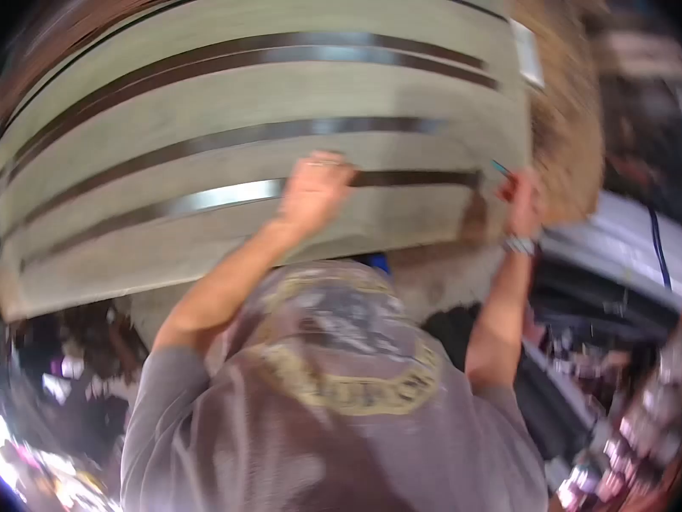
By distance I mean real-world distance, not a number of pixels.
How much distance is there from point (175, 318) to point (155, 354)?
0.186ft

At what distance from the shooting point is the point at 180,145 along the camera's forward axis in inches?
14.70

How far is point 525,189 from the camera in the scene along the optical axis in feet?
1.068

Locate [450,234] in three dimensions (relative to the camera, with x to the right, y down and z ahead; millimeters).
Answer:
(232, -47, 525)

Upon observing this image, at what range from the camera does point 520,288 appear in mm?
342

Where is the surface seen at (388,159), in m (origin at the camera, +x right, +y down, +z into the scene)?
(0.083, -0.168, 0.429)

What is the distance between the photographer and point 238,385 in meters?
0.188

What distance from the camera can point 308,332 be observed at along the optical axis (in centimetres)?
22.0

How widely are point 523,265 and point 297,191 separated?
1.221ft

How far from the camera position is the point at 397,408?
0.570 feet

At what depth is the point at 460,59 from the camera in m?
0.405

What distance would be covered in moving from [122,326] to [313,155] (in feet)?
5.817

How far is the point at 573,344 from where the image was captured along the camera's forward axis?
1754mm

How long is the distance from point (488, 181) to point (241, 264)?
1.657 ft

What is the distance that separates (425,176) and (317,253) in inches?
9.98

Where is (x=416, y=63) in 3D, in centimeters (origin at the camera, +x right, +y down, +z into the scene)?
(14.6, -38.1, 39.7)

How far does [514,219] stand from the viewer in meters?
0.347
